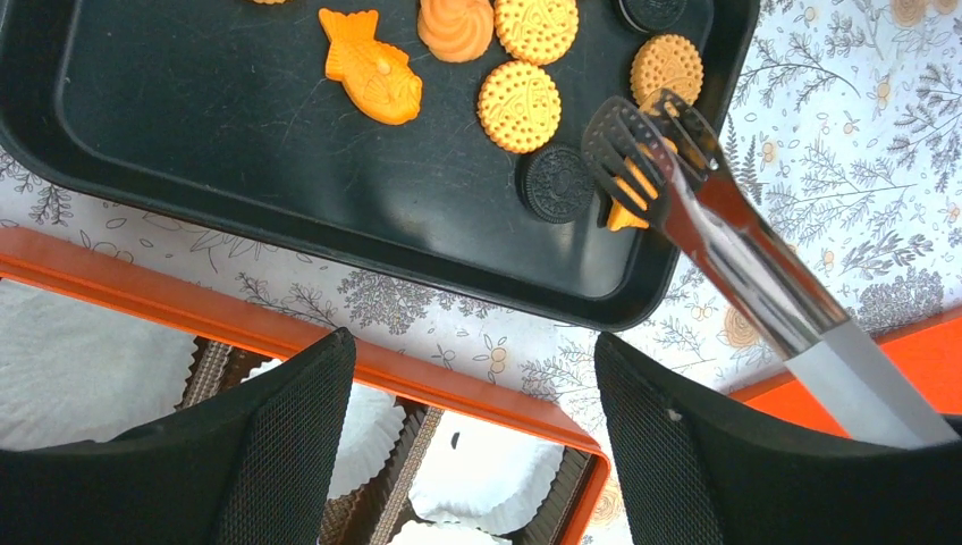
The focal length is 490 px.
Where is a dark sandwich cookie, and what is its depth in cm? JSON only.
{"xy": [557, 182], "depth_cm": 28.9}
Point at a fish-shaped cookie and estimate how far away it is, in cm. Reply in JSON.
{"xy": [369, 81], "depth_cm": 23.4}
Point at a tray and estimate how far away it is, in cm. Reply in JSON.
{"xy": [227, 148], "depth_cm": 23.7}
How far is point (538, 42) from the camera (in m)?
0.264
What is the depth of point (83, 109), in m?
0.216
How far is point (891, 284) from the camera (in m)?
0.407
